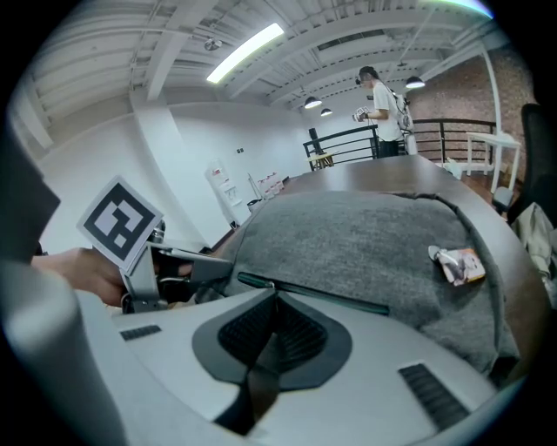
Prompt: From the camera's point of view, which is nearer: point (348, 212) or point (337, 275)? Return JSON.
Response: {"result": "point (337, 275)"}

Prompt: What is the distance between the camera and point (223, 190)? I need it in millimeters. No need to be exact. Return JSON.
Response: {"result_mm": 2125}

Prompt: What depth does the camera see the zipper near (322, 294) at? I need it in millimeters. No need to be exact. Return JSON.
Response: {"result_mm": 95}

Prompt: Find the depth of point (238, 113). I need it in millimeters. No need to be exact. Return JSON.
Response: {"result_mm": 2447}

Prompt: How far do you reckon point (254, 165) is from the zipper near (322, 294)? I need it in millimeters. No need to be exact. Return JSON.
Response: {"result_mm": 3183}

